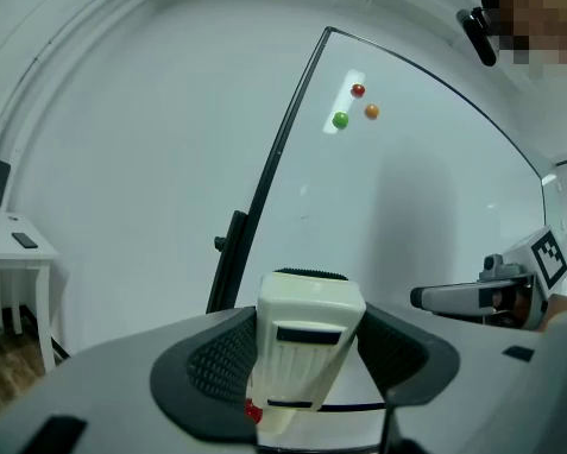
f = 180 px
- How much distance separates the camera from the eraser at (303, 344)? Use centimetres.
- Roughly 8.0 centimeters.
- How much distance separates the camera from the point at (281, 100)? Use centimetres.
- Roughly 30.5 centimeters.
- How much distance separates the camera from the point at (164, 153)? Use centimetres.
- Roughly 29.5 centimeters.
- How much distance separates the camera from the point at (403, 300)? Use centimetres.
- Roughly 27.7 centimeters.
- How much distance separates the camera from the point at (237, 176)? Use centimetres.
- Roughly 29.2 centimeters.
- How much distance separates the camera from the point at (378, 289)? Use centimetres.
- Roughly 27.9 centimeters.
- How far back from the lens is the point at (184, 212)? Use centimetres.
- 28.7 centimeters.
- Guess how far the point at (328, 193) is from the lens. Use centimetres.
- About 29.2 centimeters.
